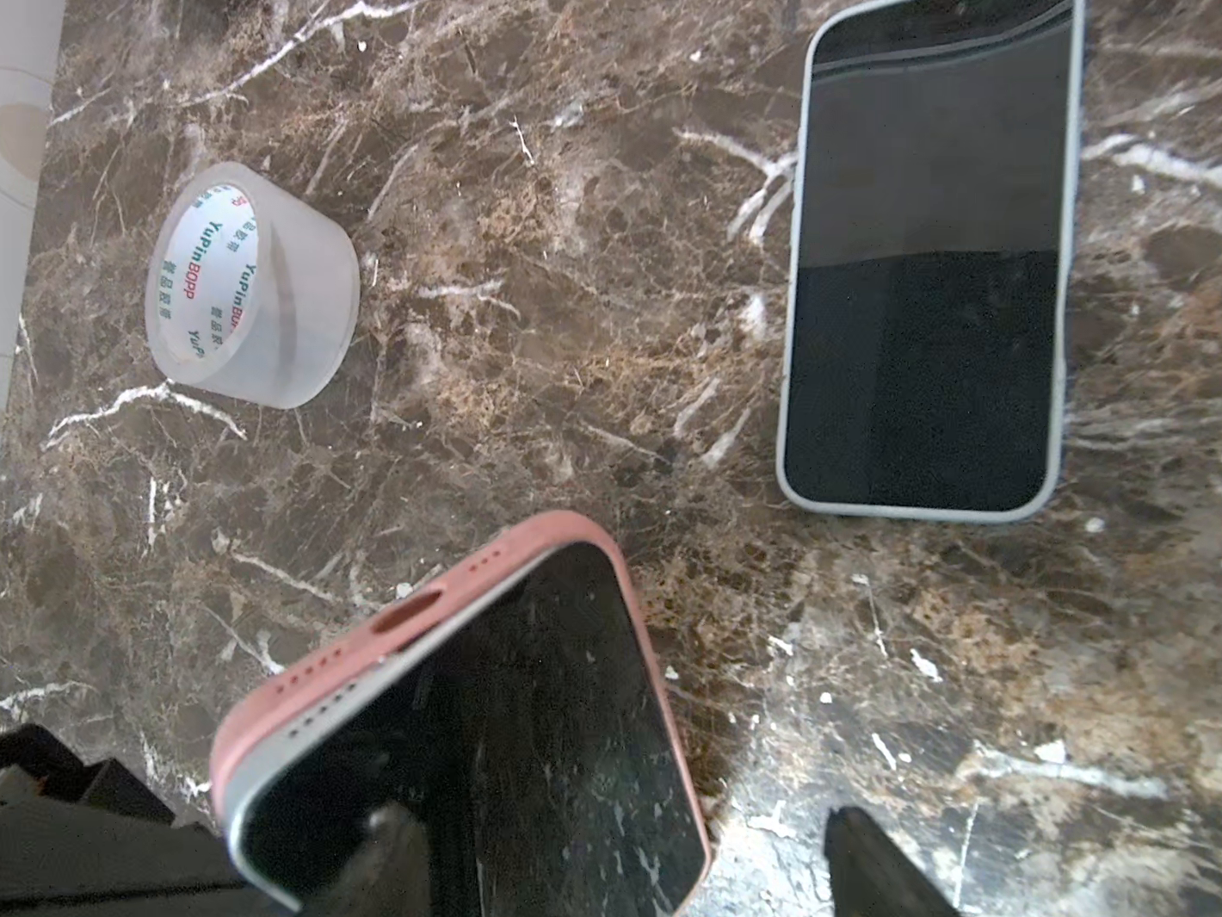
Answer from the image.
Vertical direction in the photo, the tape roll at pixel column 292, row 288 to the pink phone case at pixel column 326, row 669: down.
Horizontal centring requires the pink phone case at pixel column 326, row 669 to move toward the right.
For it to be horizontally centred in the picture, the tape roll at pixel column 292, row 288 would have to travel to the right.
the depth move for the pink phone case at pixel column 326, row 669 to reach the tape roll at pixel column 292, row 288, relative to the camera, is farther
